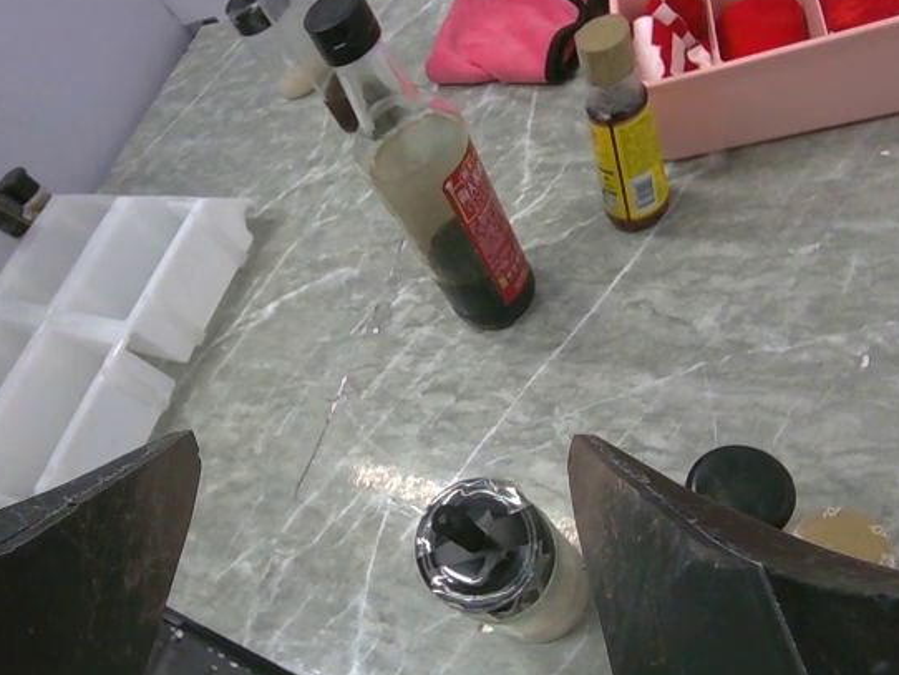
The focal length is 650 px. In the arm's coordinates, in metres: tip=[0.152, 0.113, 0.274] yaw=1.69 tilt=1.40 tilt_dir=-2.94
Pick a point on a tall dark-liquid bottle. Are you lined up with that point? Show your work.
Tall dark-liquid bottle: at (417, 156)
Going straight down, the gripper lands at: (606, 619)
Offset right in the image ≈ -0.037 m
Offset up in the image ≈ 0.212 m
Image right, in the arm's axes = (cos(yaw), sin(yaw)) = (cos(1.69), sin(1.69)) = (-0.119, 0.993)
Image up, in the arm's axes = (-sin(yaw), cos(yaw)) = (-0.993, -0.119)
Move = offset right × image right + offset up × image up = -0.037 × (-0.119, 0.993) + 0.212 × (-0.993, -0.119) = (-0.206, -0.062) m
Goal = tip + move = (0.152, 0.113) + (-0.206, -0.062) = (-0.054, 0.051) m
Distance to move = √((-0.206)² + (-0.062)²) = 0.215 m
Lined up (within 0.02 m)? 0.215 ≥ 0.02, so no
